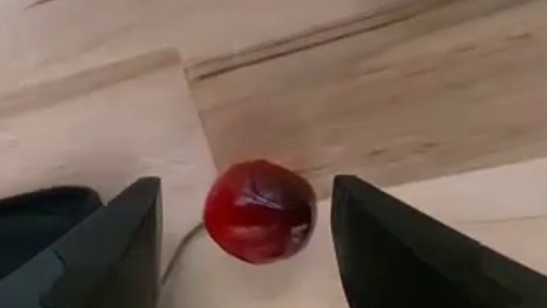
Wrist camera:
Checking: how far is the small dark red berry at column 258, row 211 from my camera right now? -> 11.2 cm.
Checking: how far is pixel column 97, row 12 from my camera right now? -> 10.8 cm.
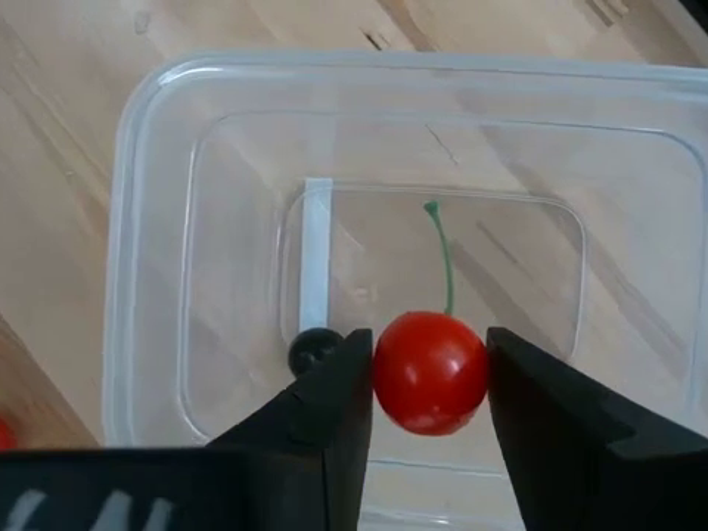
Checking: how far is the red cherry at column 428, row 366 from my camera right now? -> 9.2 cm.
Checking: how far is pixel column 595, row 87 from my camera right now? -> 11.5 cm.
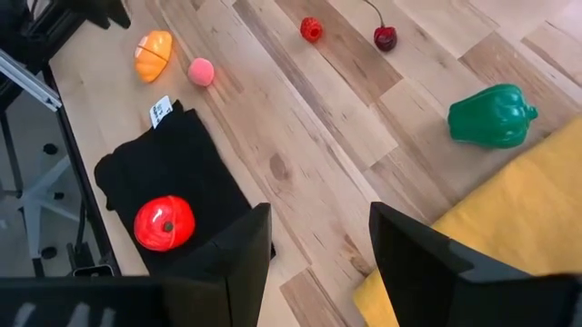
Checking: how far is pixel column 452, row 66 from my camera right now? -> 26.8 cm.
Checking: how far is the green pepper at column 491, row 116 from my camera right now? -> 21.5 cm.
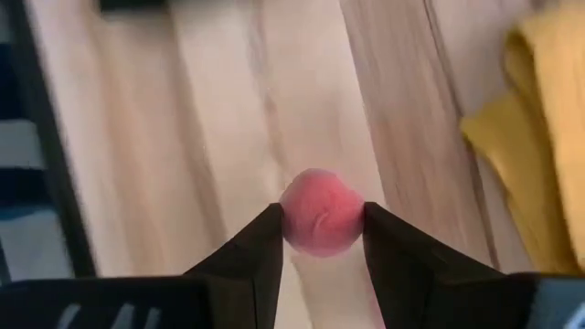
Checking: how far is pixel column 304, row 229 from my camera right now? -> 9.9 cm.
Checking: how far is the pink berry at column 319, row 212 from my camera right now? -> 9.9 cm.
